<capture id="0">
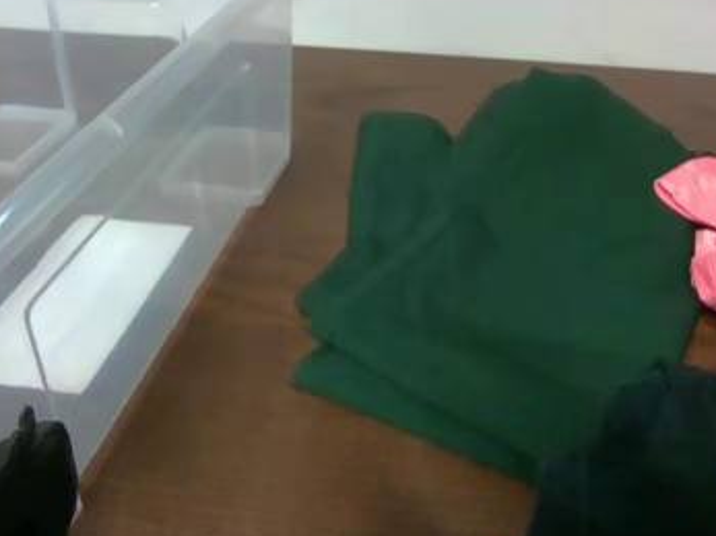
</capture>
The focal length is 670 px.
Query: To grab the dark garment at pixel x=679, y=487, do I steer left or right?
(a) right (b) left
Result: a
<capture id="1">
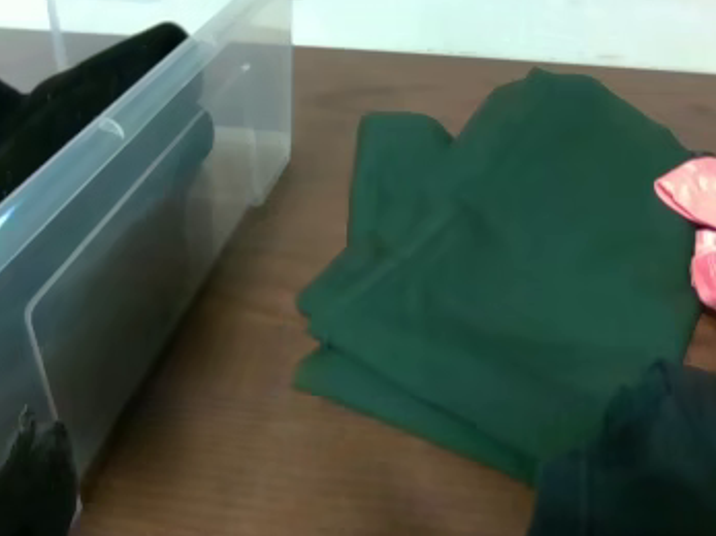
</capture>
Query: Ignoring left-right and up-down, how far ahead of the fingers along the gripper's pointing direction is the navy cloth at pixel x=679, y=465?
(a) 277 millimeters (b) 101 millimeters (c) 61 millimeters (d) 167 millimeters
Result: b
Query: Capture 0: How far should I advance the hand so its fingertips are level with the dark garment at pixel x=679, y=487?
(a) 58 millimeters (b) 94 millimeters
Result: b
